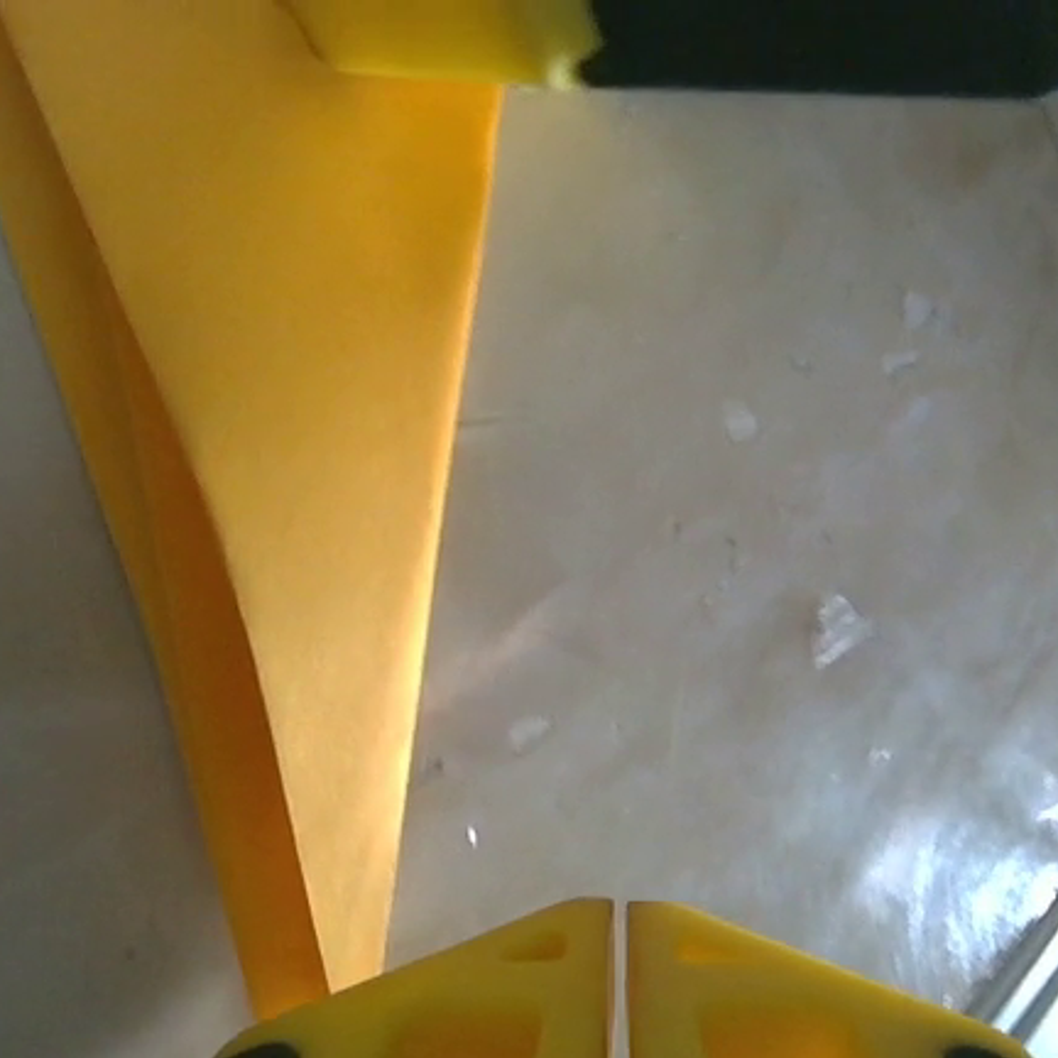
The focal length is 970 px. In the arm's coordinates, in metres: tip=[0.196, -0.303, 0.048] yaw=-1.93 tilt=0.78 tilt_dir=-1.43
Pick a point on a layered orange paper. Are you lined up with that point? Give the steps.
Layered orange paper: pixel (246, 221)
Going straight down, the gripper lands at: (438, 847)
Error right in the image ≈ -0.023 m
Error up in the image ≈ 0.070 m
Image right, in the arm's axes = (cos(yaw), sin(yaw)) = (cos(-1.93), sin(-1.93)) = (-0.352, -0.936)
Image up, in the arm's axes = (-sin(yaw), cos(yaw)) = (0.936, -0.352)
Move = error right × image right + error up × image up = -0.023 × (-0.352, -0.936) + 0.070 × (0.936, -0.352) = (0.074, -0.003) m
Target = tip + move = (0.196, -0.303) + (0.074, -0.003) = (0.270, -0.306) m
Length of the move = √(0.074² + (-0.003)²) = 0.074 m
Lined up (within 0.02 m)? 0.074 ≥ 0.02, so no
